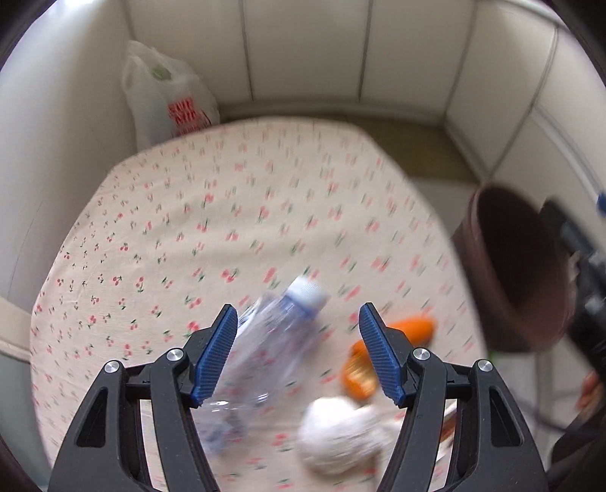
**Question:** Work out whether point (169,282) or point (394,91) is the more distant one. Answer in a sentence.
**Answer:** I think point (394,91).

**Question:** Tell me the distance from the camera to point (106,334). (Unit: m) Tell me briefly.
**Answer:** Maybe 0.185 metres.

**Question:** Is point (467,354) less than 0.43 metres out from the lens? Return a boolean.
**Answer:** True

